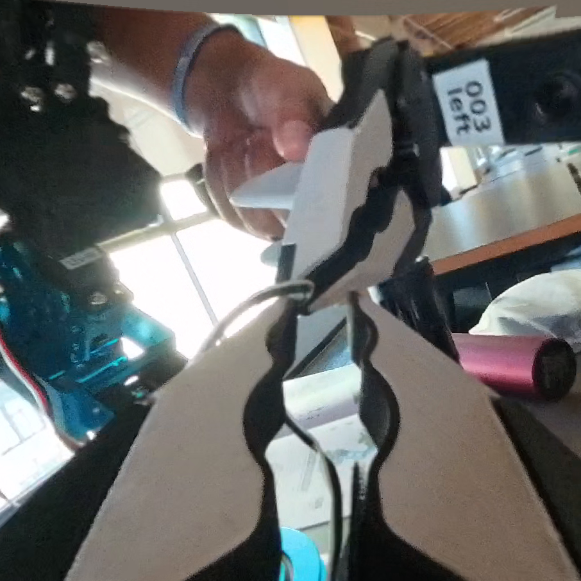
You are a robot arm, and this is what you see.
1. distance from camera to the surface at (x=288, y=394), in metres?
About 0.806m
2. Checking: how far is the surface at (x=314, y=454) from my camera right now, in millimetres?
About 563mm
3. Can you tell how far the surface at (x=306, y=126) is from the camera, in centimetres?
About 22.9cm
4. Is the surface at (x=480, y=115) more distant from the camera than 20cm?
Yes
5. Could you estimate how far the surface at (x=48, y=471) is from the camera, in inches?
About 85.3in
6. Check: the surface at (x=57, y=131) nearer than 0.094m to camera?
No
